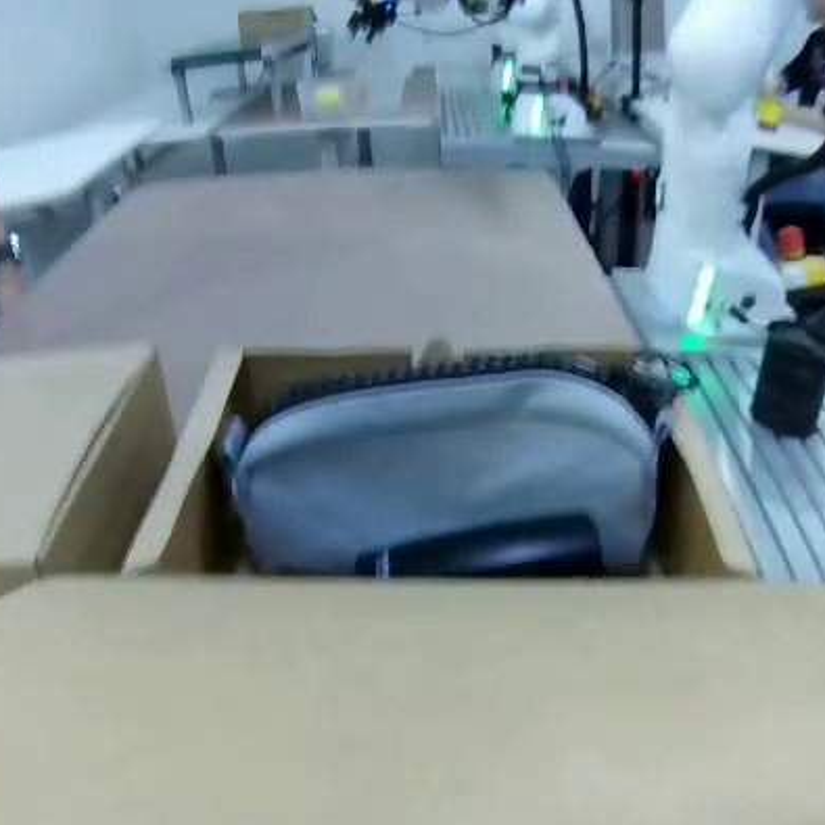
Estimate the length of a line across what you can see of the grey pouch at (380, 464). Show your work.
Real span ≈ 20.3 cm
Endpoints: (226, 467), (656, 461)
Span in the image = √((656 − 226)² + (467 − 461)²) = 430 px
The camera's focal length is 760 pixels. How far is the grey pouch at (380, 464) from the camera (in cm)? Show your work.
Distance from the camera = focal length × real span ÷ span in the image = 760 × 20.3 ÷ 430 = 35.9 cm
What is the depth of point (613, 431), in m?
0.325
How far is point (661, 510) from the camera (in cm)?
35.3
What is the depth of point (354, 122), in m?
1.648
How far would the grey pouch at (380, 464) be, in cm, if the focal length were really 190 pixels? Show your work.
Distance from the camera = focal length × real span ÷ span in the image = 190 × 20.3 ÷ 430 = 9.0 cm
